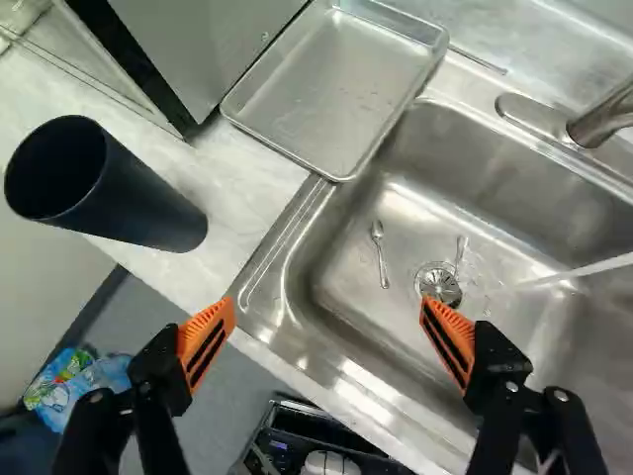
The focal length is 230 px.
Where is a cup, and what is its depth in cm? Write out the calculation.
Position in the image: (146, 196)
Edges: (97, 236), (120, 143)
Span in pixels = √((120 - 97)² + (236 - 143)²) = 96 px
Physical span ≈ 8.0 cm
Distance from the camera = focal length · physical span / span in pixels = 230 · 8.0 / 96 = 19.2 cm
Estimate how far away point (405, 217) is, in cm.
51.4
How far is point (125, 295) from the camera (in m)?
1.046
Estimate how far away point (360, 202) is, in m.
0.486
